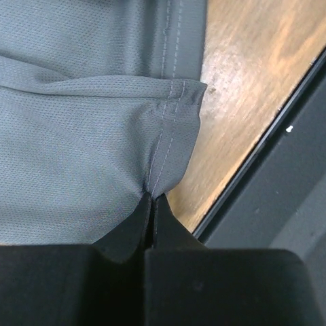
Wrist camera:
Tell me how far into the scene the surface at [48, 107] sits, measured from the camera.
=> 13.4 centimetres
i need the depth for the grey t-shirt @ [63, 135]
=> 13.9 centimetres
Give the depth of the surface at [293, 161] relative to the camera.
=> 15.8 centimetres
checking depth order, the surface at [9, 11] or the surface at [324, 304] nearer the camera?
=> the surface at [9, 11]
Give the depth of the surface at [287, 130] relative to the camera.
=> 15.4 centimetres
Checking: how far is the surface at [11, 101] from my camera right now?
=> 13.3 centimetres
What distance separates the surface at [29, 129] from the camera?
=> 13.8 centimetres
